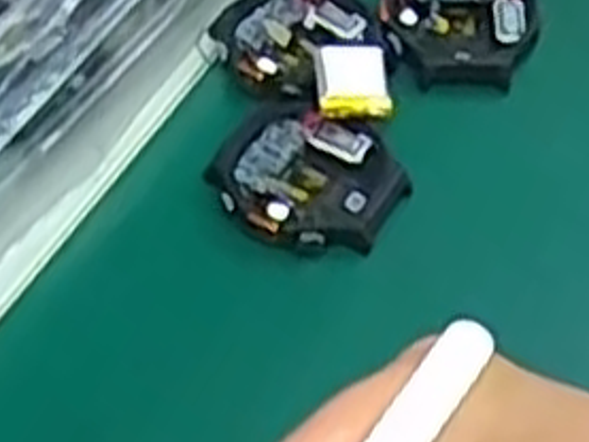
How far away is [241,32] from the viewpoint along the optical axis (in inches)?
17.43

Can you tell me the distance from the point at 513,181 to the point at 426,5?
7.0cm

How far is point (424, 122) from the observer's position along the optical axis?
43.0 cm

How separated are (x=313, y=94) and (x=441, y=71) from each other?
0.043 metres

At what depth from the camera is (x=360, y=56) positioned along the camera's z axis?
428 millimetres

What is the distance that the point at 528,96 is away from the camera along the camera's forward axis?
1.436 feet

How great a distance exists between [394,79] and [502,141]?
0.038 m

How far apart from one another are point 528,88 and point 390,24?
0.048m

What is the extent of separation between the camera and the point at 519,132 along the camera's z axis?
1.411 ft

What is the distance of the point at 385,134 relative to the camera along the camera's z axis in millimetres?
422

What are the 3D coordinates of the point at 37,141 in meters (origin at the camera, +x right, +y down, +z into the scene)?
(-0.075, -0.023, 0.417)

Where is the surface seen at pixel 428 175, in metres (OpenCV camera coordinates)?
(0.040, -0.014, 0.421)

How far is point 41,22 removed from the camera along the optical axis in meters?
0.418

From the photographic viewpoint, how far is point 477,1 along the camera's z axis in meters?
0.456

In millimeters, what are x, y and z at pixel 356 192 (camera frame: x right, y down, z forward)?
(18, -8, 415)

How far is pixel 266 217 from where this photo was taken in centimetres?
40.4

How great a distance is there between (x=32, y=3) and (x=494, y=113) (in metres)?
0.142
